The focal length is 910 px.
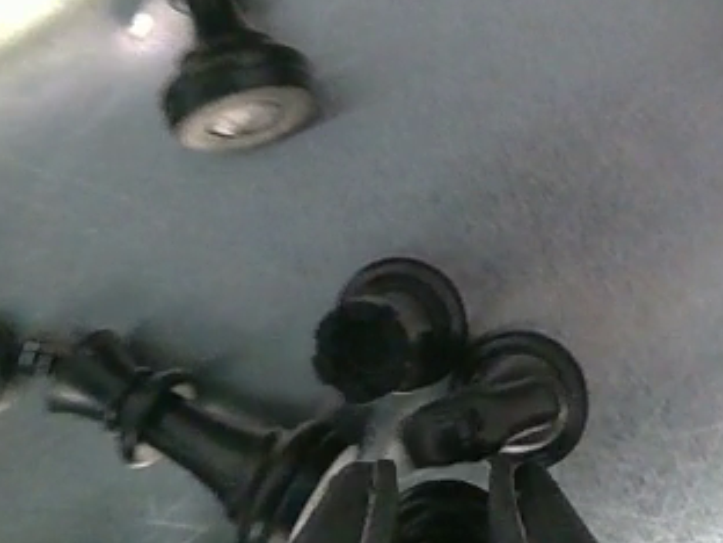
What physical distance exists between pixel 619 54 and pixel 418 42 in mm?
27

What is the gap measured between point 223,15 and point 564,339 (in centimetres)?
6.2

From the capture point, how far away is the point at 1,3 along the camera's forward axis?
0.432ft

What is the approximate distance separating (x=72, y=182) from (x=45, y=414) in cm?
3.3

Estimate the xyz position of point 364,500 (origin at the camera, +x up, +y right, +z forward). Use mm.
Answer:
(-20, 0, 83)

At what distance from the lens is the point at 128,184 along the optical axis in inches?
5.11

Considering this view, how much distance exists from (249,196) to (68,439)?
44 mm

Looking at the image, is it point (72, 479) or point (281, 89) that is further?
point (72, 479)

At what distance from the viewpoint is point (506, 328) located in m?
0.12

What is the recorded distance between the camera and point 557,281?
0.12 metres

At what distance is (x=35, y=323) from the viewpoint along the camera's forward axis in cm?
13.4

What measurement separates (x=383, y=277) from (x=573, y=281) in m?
0.03

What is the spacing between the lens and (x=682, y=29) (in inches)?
4.43

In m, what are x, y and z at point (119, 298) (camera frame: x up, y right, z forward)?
(-0.003, -0.034, 0.131)

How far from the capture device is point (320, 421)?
4.87 inches

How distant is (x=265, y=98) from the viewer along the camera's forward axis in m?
0.11

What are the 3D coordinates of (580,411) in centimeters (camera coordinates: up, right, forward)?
(-1.8, 2.8, 11.6)

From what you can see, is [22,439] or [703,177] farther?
[22,439]

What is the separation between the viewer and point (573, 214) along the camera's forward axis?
0.12 m

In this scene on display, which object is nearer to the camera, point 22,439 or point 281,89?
point 281,89
